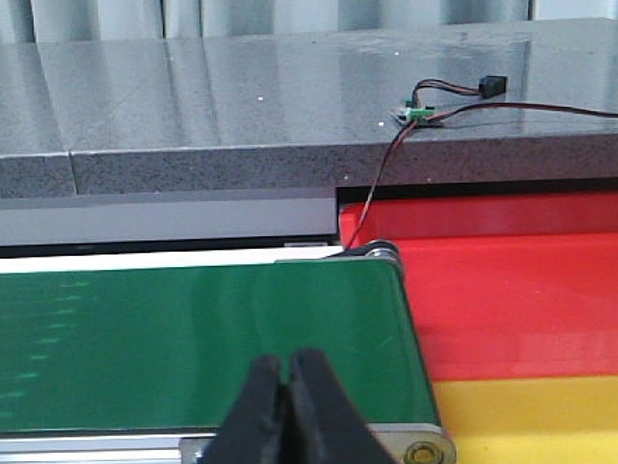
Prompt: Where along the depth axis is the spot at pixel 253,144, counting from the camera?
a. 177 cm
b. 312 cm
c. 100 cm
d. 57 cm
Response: d

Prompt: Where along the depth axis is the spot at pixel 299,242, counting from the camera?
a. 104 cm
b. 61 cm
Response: b

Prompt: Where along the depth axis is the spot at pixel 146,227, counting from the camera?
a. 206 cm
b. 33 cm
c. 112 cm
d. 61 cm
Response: d

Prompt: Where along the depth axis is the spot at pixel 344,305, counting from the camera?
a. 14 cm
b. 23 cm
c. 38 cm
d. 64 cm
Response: c

